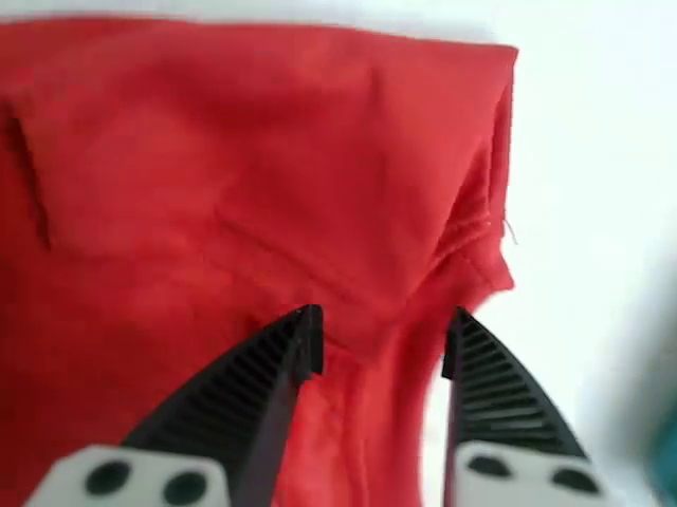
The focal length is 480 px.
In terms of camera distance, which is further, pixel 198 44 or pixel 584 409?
pixel 584 409

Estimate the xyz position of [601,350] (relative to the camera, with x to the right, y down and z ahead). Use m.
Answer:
(0.094, 0.036, 0.169)

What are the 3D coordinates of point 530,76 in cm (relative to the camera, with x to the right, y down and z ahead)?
(6.3, -5.4, 15.3)

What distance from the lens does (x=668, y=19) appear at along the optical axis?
152mm

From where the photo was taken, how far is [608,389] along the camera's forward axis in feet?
0.562

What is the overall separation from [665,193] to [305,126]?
0.401 ft

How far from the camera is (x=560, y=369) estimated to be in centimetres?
16.9

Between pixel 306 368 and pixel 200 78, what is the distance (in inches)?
3.24

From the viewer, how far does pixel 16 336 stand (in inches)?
5.37

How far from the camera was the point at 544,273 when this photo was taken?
0.535 feet

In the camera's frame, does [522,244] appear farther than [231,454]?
Yes

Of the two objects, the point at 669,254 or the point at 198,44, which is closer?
the point at 198,44

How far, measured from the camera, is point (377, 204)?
141 mm

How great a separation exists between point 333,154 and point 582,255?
0.092m

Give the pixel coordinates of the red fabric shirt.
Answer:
[213,158]

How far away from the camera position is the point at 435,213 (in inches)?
5.47

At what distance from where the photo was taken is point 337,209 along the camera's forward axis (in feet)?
0.463

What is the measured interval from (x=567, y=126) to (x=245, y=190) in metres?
0.105
